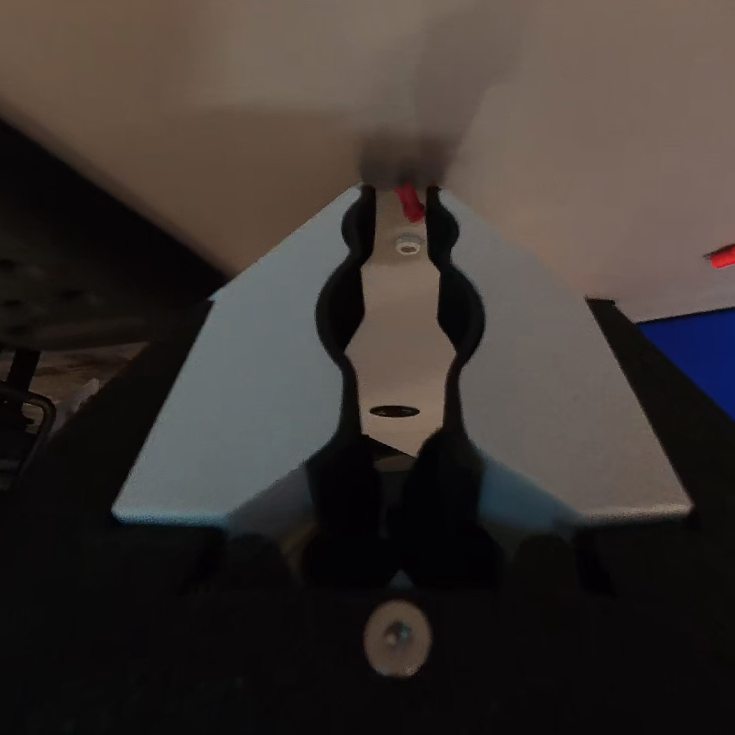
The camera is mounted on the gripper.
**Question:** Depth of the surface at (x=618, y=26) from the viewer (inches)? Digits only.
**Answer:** 3.6

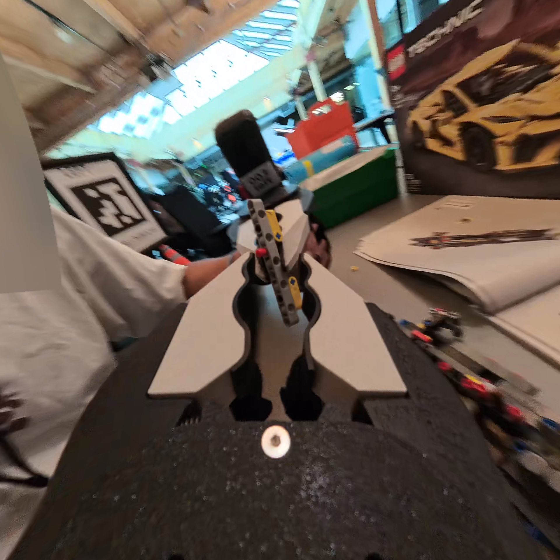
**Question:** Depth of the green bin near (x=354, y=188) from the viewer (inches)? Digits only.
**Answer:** 20.5

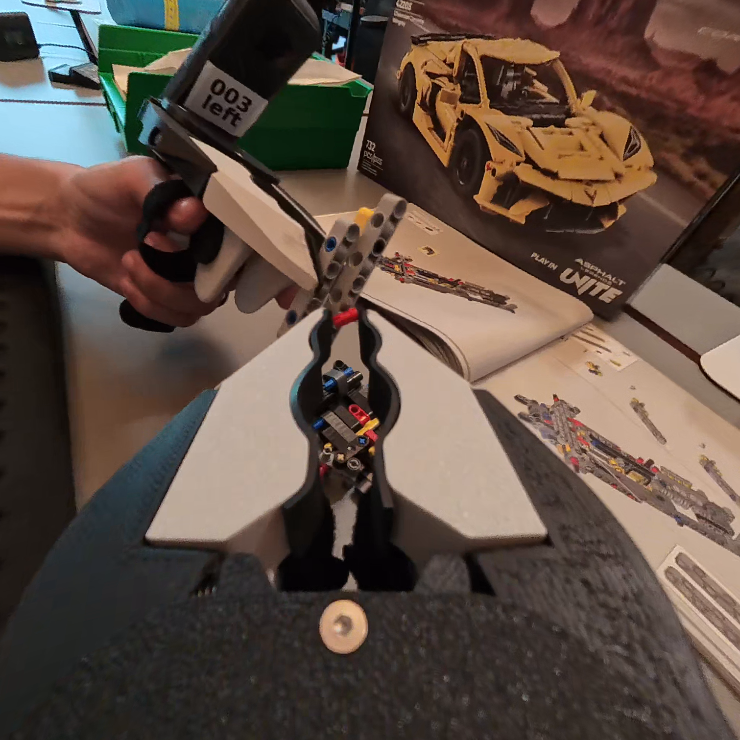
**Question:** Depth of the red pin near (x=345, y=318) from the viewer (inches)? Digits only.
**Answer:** 6.0

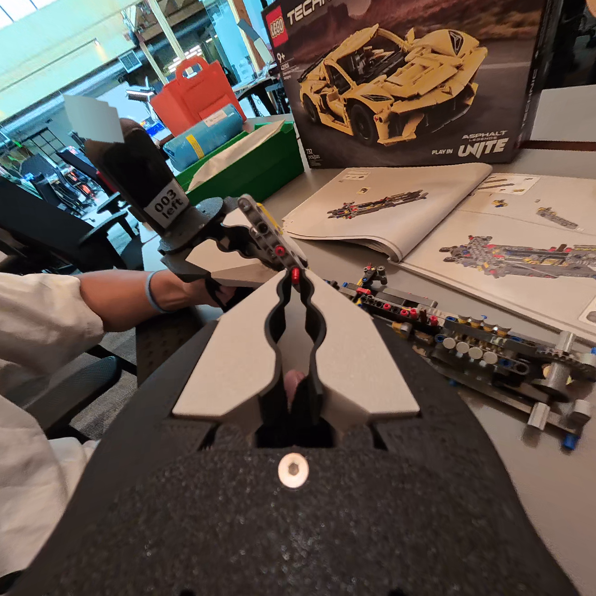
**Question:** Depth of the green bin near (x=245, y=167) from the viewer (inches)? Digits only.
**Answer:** 20.2

